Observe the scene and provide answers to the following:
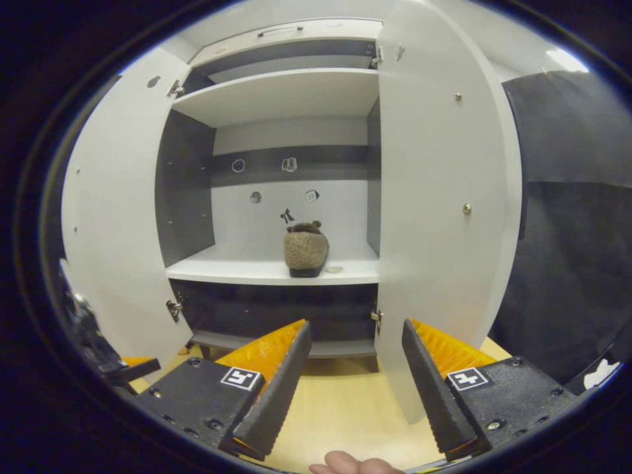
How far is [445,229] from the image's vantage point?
0.442 feet

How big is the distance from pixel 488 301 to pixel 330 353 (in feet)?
1.258

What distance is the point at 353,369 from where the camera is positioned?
0.439 meters

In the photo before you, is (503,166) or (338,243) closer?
(503,166)

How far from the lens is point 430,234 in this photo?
15.8cm

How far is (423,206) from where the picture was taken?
169mm

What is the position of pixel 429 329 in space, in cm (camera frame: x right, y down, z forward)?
(7.1, 6.9, 11.0)

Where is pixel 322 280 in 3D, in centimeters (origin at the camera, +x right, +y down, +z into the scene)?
(1.0, 8.5, 35.4)

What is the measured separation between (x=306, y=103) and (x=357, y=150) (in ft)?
0.731

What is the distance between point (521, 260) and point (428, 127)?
3.183 feet

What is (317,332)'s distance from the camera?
45.5cm

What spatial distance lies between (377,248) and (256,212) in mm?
393

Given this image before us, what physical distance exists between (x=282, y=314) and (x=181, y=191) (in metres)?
0.466

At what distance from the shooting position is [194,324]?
44.9 cm

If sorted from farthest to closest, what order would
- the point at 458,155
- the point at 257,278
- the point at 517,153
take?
the point at 257,278 → the point at 458,155 → the point at 517,153

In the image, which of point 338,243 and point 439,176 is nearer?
point 439,176

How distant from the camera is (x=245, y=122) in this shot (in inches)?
22.40

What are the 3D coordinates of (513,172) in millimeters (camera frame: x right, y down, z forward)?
(97, -40, 66)

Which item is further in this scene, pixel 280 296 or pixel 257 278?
pixel 280 296

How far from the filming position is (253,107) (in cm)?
46.0

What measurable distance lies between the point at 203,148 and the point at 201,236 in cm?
30.7

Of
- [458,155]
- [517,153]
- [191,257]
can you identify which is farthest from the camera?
[191,257]

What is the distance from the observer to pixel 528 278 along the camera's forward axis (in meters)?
0.561
